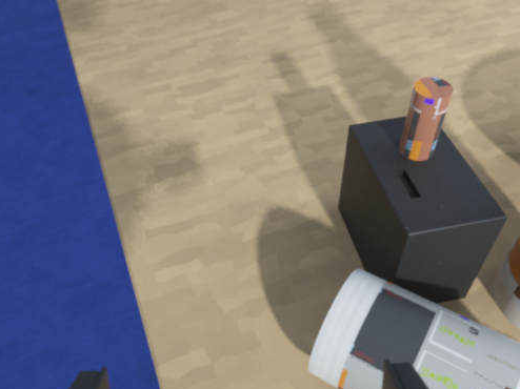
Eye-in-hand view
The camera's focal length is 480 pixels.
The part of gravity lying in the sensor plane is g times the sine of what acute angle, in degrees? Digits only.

44

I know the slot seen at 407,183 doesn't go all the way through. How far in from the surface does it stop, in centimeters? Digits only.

0.4

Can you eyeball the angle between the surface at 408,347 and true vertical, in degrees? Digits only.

69

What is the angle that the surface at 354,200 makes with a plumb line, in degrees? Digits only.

0

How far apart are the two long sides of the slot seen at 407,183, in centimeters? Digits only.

0.5

